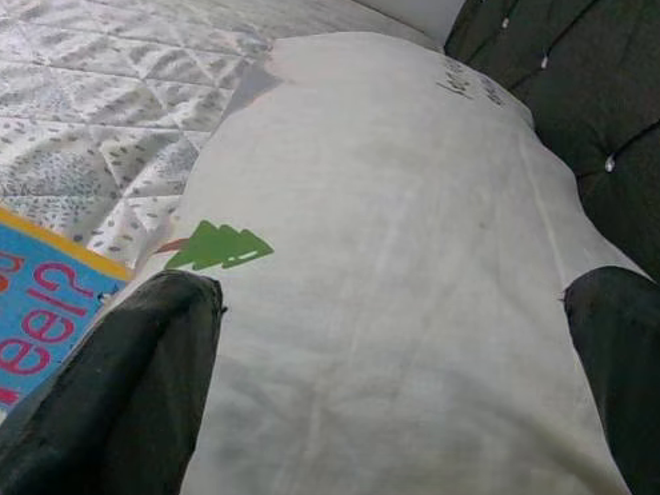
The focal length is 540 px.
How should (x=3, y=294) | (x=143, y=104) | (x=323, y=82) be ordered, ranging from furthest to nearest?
1. (x=143, y=104)
2. (x=323, y=82)
3. (x=3, y=294)

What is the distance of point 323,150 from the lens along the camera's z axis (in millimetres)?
324

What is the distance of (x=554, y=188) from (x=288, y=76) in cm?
22.7

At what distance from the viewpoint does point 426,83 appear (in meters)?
0.425

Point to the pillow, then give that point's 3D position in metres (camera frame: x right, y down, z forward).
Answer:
(402, 311), at (0.032, 0.028, 0.237)

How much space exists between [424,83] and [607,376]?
1.214ft

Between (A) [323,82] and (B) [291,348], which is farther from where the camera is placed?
(A) [323,82]

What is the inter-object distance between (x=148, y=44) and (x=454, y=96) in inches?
17.23

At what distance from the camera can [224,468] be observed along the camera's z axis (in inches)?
8.68

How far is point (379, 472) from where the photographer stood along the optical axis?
216 mm

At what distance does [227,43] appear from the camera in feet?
2.586

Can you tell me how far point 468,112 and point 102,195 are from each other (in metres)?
0.298

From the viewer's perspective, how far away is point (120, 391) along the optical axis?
0.206 feet

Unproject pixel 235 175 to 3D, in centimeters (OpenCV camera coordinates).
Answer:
(-5.4, -4.2, 31.8)

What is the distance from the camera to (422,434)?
216mm

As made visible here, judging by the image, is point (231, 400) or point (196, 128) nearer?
point (231, 400)

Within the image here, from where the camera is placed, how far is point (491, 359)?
228 millimetres

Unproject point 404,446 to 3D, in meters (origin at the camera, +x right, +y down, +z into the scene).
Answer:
(0.030, 0.080, 0.216)
